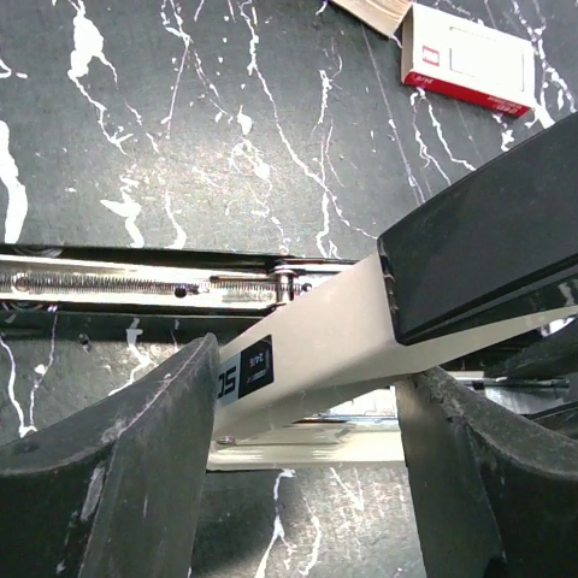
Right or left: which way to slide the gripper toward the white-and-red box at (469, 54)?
right
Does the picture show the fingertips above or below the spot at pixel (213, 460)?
above
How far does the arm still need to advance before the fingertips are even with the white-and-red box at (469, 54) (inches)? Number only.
6.6
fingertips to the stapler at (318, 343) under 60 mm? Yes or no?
yes
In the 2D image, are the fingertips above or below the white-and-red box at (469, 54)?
below
